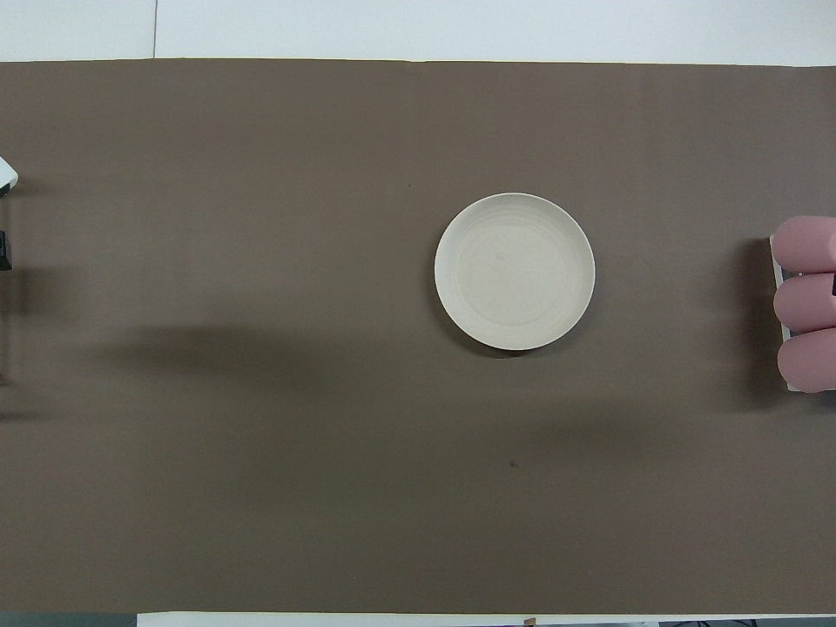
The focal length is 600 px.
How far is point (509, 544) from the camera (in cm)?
81.9
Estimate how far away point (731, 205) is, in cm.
87.7
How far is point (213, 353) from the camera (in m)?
0.85
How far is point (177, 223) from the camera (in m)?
0.88
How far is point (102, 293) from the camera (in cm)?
85.6
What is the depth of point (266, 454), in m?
0.84
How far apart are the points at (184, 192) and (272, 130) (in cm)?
16.0
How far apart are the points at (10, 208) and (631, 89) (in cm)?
94.0
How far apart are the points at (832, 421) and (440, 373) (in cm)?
55.9
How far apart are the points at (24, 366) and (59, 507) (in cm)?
20.5
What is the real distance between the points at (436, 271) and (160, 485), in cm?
48.8
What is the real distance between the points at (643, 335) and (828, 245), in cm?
24.3
